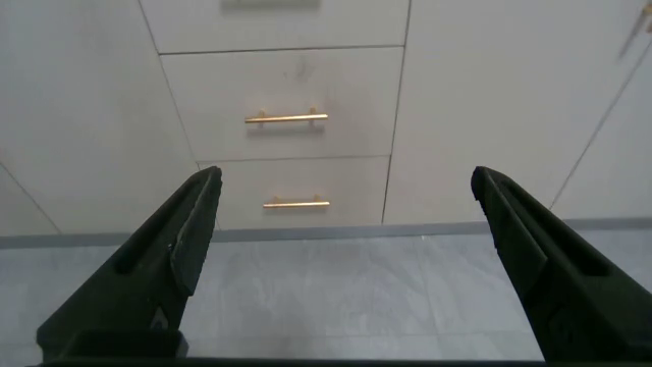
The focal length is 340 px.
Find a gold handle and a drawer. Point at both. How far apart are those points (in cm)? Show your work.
Gold handle: at (275, 204), depth ≈ 81.9 cm
Drawer: at (340, 82), depth ≈ 61.3 cm
Difference in the image plane ≈ 28.0 cm
Depth difference = 81.9 - 61.3 = 20.6 cm
Straight-line distance = √(difference in the image plane² + depth difference²) = √(28.0² + 20.6²) = 34.8 cm
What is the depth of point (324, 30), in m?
0.549
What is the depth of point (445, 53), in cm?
58.9
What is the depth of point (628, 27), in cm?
57.6
